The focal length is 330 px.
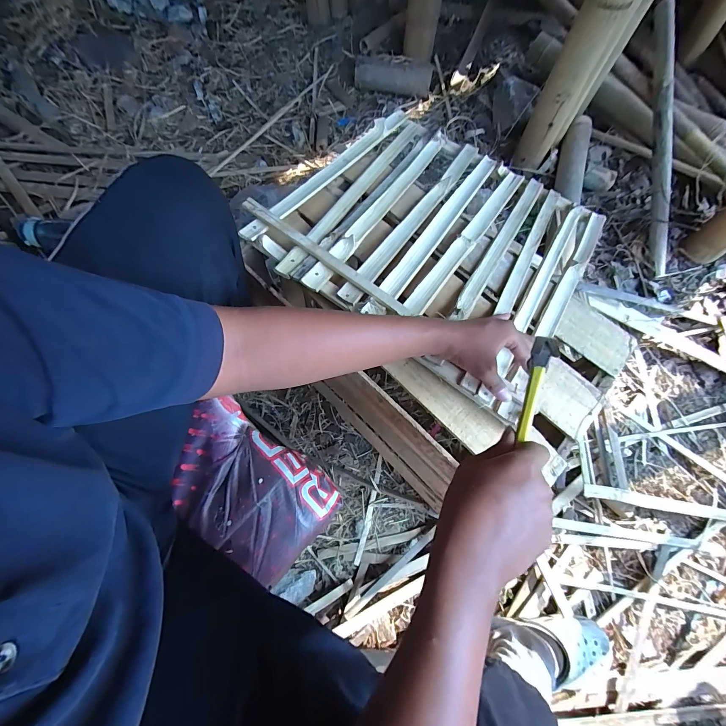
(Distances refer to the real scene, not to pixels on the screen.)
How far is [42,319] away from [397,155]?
645 mm

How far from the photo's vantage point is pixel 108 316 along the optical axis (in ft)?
0.747

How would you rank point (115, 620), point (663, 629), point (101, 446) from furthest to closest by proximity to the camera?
point (663, 629) → point (101, 446) → point (115, 620)

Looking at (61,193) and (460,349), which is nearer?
(460,349)

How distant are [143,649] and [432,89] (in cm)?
147.4

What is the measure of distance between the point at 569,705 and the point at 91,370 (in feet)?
3.076

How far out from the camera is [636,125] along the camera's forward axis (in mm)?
1017

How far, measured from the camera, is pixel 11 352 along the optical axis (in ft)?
0.622

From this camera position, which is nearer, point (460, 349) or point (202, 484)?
point (460, 349)

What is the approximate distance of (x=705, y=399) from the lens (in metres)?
0.833

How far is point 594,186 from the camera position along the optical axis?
999 mm

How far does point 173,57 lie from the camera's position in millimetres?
1106

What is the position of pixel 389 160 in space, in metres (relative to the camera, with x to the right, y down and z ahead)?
(0.051, -0.394, 0.637)

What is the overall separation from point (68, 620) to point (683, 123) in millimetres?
1536

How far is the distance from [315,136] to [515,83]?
0.632m

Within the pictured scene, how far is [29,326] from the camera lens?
194mm

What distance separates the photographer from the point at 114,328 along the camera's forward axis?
0.229m

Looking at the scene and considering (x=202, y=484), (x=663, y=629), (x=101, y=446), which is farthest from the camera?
(x=663, y=629)

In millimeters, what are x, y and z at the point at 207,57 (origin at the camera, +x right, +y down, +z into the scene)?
(-541, -1063, 1138)

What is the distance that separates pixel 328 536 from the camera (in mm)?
738

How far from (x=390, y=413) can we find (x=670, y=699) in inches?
32.14

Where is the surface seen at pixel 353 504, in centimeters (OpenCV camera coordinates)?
(-2.1, 32.5, 75.3)

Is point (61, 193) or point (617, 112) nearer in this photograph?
point (61, 193)
